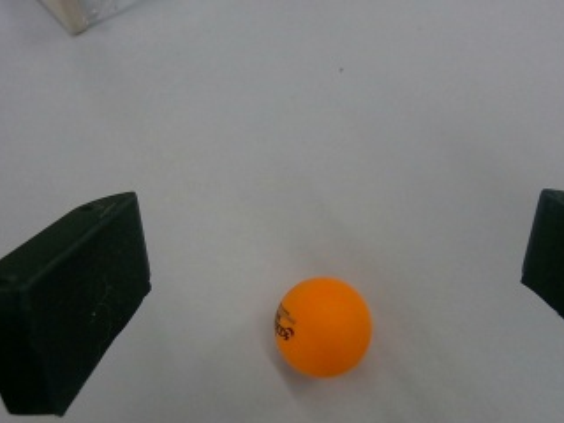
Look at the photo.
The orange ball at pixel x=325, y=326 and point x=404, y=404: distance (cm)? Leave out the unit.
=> 6
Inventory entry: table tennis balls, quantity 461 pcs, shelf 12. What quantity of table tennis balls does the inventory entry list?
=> The entry lists 461 pcs of table tennis balls.
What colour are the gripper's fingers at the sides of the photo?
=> The gripper's fingers are a very dark colour, close to black.
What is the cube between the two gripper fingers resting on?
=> The object between the fingers is a round ball, not a cube, and it's resting on a pale, plain surface.
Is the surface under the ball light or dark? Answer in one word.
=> Light
